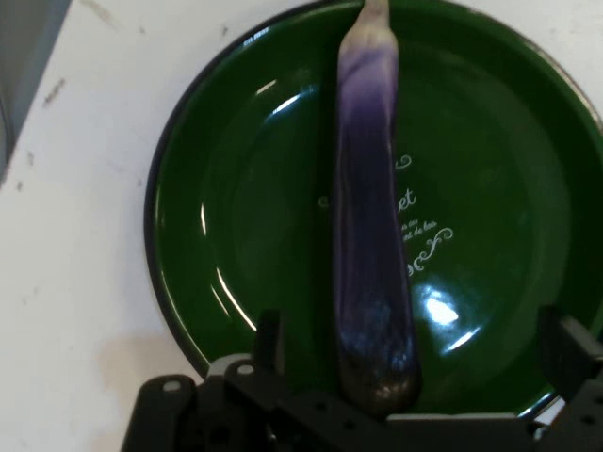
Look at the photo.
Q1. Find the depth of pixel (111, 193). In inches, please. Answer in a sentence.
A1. Pixel (111, 193) lies at roughly 11.9 in from the camera.

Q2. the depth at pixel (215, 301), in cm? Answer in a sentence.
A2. From where the picture was taken, pixel (215, 301) is about 27.5 cm away.

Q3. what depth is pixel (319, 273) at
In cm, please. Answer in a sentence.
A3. From the lens, pixel (319, 273) is about 28.4 cm away.

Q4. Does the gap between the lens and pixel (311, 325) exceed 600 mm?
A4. No.

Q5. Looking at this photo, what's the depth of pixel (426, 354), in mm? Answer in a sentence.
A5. From the lens, pixel (426, 354) is about 274 mm away.

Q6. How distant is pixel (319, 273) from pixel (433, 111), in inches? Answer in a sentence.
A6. The estimated distance from pixel (319, 273) to pixel (433, 111) is 4.1 in.

